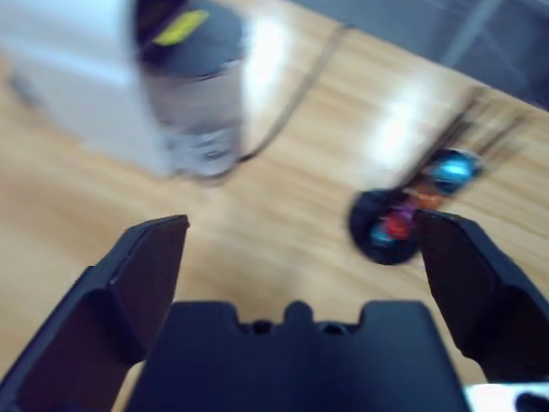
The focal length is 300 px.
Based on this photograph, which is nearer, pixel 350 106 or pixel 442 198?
pixel 442 198

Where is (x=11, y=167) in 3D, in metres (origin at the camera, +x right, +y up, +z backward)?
(-0.322, 0.046, -0.391)

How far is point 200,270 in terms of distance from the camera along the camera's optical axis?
34.7 centimetres

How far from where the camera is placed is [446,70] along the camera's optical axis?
539 mm

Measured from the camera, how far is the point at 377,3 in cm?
194.2

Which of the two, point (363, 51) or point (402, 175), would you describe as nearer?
point (402, 175)

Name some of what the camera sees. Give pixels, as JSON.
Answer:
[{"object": "capsule stand", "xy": [410, 212]}]

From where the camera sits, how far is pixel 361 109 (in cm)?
47.9

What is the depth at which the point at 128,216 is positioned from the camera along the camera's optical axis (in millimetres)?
371

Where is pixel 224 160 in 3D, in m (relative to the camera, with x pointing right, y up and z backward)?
(-0.060, 0.054, -0.369)

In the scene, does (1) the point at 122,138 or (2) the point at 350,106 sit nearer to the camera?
(1) the point at 122,138

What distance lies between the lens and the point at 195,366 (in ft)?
0.16

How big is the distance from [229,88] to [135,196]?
0.19m

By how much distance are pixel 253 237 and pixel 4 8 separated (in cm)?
30.5

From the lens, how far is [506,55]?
1571mm

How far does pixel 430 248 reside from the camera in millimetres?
99

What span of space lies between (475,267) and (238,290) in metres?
0.29

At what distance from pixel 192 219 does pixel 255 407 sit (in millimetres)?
348
